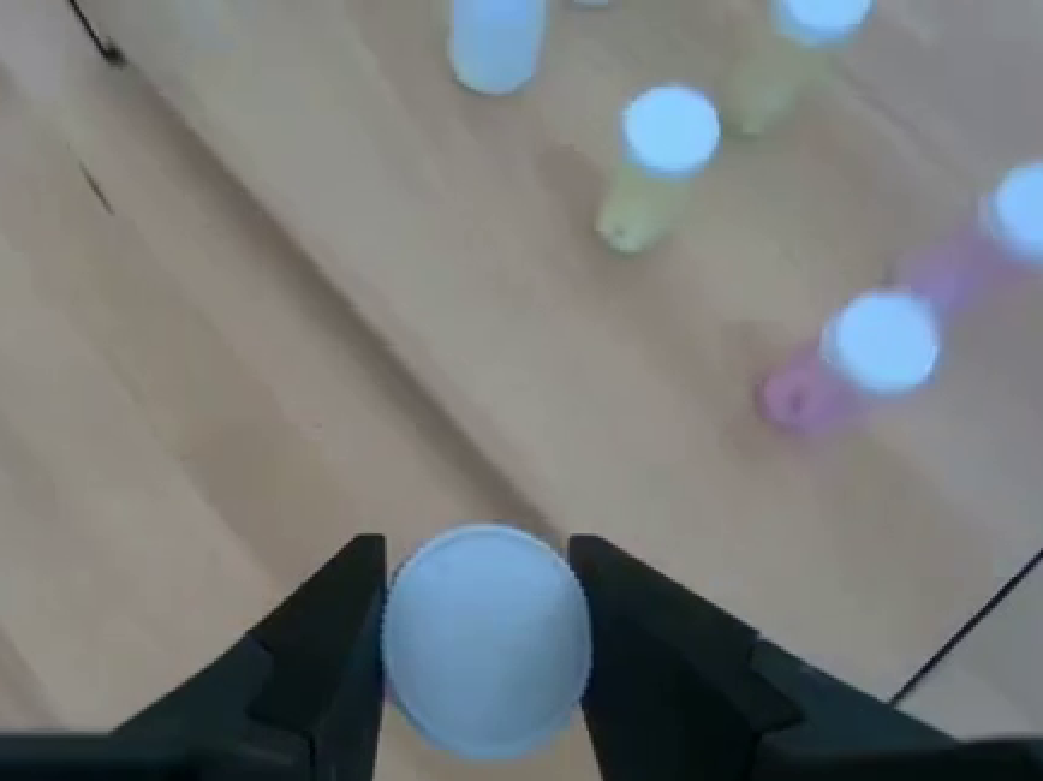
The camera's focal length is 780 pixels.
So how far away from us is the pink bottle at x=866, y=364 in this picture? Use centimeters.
About 20 cm.
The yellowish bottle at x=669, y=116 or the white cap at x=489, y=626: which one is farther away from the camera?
The farther one is the yellowish bottle.
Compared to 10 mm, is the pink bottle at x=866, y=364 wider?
yes
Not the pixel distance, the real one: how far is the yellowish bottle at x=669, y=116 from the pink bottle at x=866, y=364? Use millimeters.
That's roughly 86 mm.
